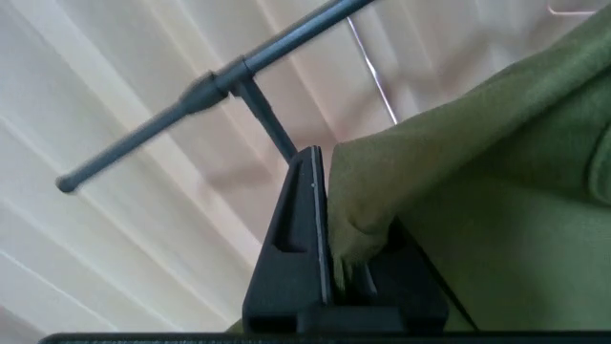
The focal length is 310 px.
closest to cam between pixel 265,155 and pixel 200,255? pixel 265,155
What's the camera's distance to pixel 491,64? about 55.2 centimeters
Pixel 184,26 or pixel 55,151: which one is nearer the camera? pixel 184,26
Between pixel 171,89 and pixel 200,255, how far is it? about 41.7 centimeters
